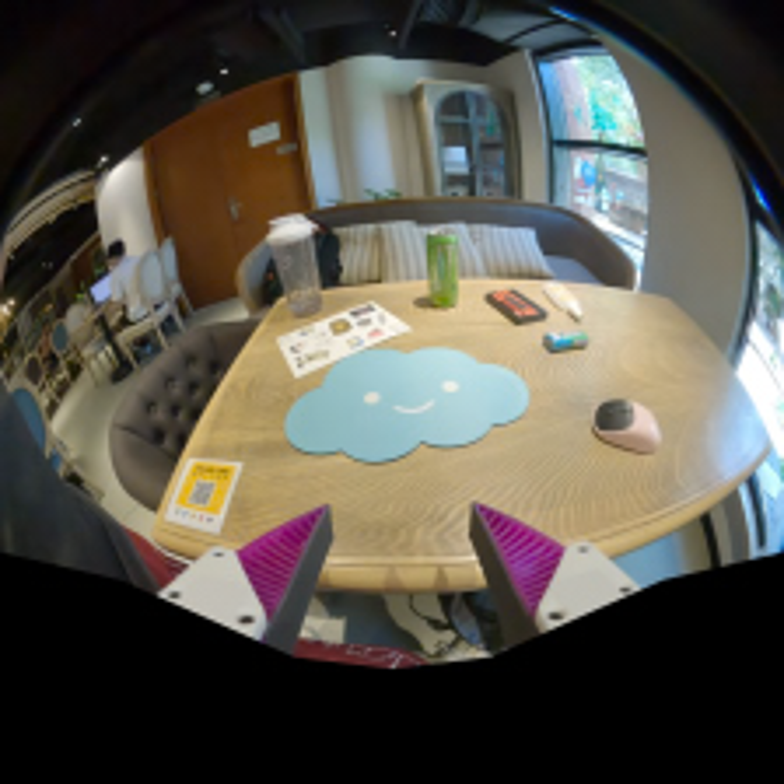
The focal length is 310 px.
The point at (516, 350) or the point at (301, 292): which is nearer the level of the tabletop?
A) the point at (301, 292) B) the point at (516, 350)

B) the point at (516, 350)

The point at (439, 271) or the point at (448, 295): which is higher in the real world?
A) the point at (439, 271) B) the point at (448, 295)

A) the point at (439, 271)

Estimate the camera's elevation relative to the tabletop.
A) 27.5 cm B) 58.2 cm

A) 27.5 cm

